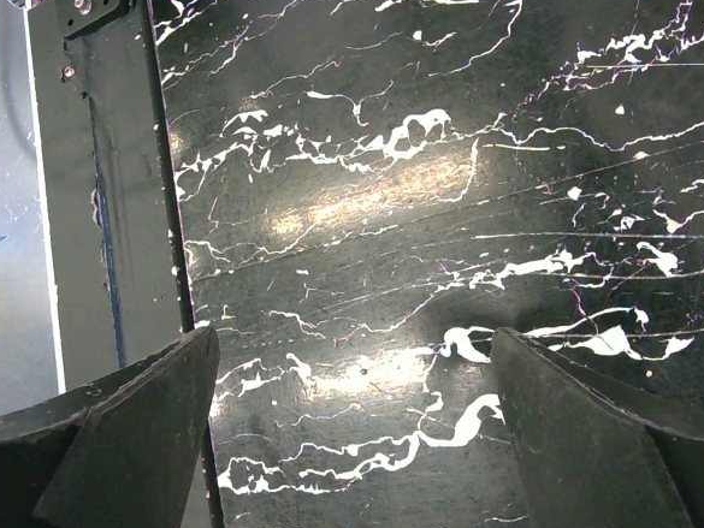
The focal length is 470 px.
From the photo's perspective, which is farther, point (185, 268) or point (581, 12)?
point (185, 268)

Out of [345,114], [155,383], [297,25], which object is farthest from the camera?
[297,25]

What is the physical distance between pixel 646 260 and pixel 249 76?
0.277 meters

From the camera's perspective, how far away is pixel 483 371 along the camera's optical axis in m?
0.258

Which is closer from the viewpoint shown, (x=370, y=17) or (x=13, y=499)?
(x=13, y=499)

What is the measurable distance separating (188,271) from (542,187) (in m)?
0.241

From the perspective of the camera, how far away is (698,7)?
0.783ft

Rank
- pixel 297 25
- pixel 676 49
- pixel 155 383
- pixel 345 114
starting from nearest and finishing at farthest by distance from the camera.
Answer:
pixel 155 383, pixel 676 49, pixel 345 114, pixel 297 25

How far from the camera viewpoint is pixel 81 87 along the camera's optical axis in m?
0.393

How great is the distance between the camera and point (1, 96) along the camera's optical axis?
1.414 feet

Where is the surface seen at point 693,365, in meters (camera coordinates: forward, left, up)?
(0.223, -0.166, -0.049)

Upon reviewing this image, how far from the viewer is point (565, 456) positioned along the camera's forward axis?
0.095 meters

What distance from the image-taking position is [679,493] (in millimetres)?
60

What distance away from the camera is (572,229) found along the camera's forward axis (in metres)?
0.249

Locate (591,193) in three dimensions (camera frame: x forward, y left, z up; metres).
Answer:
(0.248, -0.127, 0.038)

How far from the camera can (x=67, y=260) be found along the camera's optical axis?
14.94 inches

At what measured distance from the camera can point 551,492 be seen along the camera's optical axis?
0.101m

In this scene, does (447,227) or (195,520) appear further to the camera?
(195,520)

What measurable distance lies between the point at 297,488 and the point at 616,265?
22.7 centimetres

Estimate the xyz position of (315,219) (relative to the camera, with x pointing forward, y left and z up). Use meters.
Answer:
(0.306, 0.023, 0.029)

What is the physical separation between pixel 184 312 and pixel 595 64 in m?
0.300

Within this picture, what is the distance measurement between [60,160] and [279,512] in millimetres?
328

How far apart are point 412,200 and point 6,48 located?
0.414m
